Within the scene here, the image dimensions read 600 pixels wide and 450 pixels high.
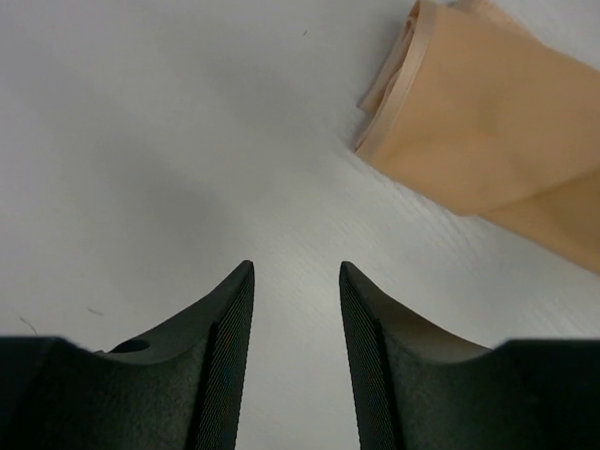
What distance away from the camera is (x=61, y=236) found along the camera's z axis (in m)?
0.27

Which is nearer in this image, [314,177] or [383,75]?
[383,75]

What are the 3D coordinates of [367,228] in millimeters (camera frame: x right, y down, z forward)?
(44, 2, 258)

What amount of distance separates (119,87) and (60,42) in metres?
0.04

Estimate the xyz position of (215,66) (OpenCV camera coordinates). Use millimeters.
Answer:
(-50, -94, 236)

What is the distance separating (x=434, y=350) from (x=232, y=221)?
204mm

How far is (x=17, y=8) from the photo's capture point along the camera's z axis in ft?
0.77

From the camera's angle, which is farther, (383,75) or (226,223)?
(226,223)

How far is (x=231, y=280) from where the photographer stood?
4.96 inches

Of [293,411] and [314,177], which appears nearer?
[314,177]

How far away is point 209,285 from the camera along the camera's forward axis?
0.28 m

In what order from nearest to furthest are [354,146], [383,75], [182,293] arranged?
1. [383,75]
2. [354,146]
3. [182,293]

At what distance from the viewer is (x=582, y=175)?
0.23 metres

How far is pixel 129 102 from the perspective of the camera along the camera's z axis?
24.5cm

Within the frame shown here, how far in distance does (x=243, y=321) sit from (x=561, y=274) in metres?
0.23

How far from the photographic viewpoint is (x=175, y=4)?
227 mm

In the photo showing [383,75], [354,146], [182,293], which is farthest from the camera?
[182,293]

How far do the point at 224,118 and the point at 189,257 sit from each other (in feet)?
0.32

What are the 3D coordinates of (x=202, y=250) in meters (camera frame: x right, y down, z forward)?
(-0.066, 0.017, 0.269)

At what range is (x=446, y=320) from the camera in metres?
0.27

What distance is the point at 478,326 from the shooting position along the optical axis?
0.896ft

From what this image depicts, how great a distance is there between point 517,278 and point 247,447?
238 millimetres

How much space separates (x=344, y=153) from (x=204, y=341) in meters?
0.19
